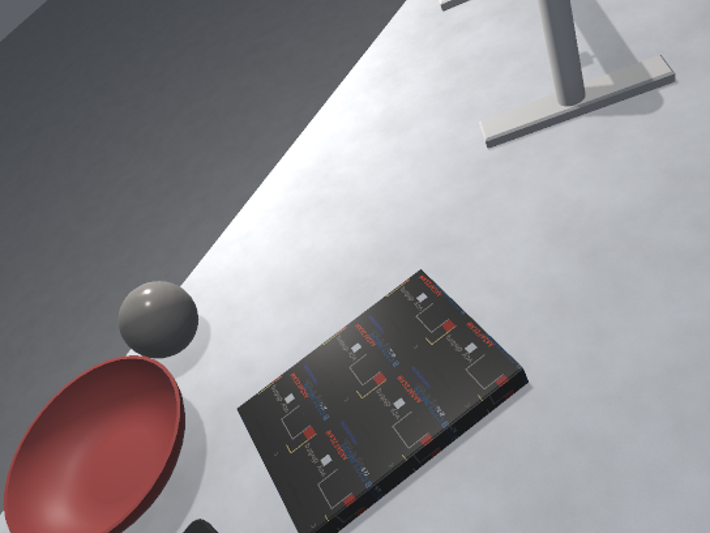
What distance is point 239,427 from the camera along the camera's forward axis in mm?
492

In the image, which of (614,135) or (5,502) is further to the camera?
(614,135)

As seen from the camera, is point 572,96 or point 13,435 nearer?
point 572,96

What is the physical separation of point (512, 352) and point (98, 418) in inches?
13.73

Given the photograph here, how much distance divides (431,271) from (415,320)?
6.3 cm

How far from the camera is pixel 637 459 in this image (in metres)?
0.367

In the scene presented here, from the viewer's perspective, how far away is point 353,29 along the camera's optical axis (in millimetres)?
2519

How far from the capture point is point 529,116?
56.5cm

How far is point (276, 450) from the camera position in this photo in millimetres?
443

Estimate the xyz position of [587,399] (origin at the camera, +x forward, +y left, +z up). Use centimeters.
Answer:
(40.0, -14.5, -8.3)

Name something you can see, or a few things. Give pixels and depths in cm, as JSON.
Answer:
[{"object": "ball", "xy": [158, 319], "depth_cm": 52.4}, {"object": "book", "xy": [376, 405], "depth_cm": 43.4}, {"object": "bowl", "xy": [95, 456], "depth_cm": 52.6}]

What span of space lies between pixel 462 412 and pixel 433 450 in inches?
1.23

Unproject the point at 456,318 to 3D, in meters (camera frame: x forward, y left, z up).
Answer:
(0.453, -0.071, -0.036)

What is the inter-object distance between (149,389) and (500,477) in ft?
0.976

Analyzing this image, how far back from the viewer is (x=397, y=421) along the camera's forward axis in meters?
0.420

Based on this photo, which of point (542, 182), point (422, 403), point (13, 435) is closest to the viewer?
point (422, 403)

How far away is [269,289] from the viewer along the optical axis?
576mm

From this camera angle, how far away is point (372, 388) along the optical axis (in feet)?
1.455
